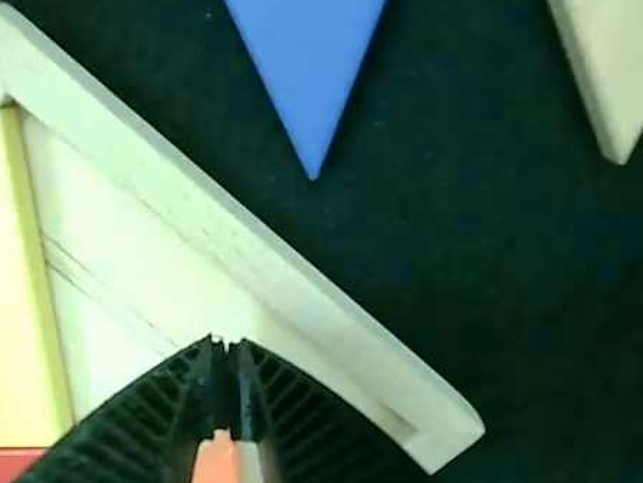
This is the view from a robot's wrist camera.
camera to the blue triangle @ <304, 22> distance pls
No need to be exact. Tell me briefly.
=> Somewhere near 105mm.
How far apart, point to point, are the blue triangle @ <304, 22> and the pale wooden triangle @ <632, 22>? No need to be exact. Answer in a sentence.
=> It's about 50mm.
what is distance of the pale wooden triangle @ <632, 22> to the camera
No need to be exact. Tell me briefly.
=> Looks like 106mm.
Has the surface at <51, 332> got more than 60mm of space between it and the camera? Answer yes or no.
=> yes
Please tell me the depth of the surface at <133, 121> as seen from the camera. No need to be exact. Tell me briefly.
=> Depth: 113mm.
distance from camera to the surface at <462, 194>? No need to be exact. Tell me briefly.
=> Approximately 126mm.
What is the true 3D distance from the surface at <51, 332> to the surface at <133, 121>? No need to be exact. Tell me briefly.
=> Around 46mm, point to point.
